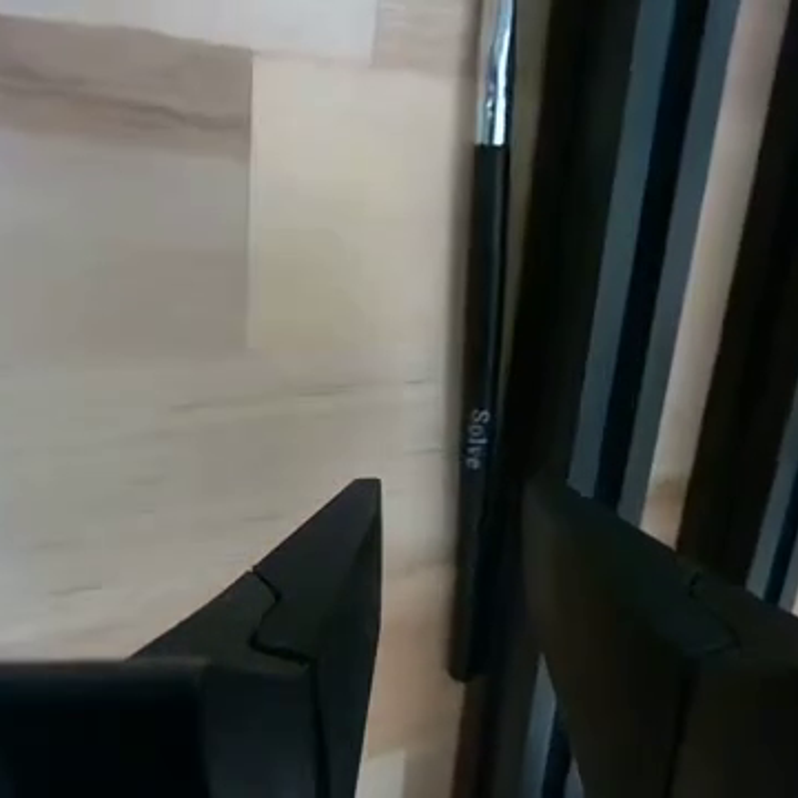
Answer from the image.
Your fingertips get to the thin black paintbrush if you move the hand 4 millimeters to the right, 28 millimeters up and 25 millimeters forward.
